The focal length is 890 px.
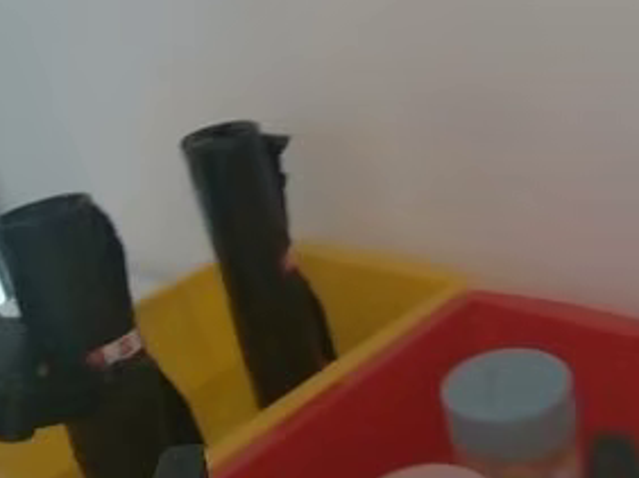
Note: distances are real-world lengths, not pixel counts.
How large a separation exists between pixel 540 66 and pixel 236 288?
17.9 centimetres

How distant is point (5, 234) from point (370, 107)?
0.196 metres

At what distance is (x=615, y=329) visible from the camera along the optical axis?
0.367 meters

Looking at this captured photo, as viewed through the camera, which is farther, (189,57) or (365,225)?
(189,57)

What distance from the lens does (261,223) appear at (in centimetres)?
43.1

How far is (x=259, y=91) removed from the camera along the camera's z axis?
20.83 inches

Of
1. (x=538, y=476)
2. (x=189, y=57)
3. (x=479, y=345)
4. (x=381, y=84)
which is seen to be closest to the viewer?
(x=538, y=476)

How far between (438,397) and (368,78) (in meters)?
0.170

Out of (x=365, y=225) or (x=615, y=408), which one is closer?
(x=615, y=408)

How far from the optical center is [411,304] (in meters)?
0.458

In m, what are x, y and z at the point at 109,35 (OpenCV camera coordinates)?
(-0.140, -0.136, 0.615)

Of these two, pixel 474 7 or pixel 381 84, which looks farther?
pixel 381 84

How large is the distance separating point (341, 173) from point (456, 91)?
10.0cm

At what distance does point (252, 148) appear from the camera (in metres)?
0.421

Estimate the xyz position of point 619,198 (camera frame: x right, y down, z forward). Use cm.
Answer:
(13.3, -1.8, 39.1)

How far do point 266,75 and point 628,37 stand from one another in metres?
0.224

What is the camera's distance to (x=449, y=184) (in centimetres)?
45.8

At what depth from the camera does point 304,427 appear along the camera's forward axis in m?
0.355

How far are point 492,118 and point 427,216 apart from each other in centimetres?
7.5

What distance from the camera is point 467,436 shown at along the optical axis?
314mm

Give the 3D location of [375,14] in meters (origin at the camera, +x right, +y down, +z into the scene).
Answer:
(0.028, -0.110, 0.447)

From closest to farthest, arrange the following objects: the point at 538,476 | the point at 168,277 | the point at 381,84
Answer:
the point at 538,476
the point at 381,84
the point at 168,277

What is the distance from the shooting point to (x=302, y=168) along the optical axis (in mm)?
532
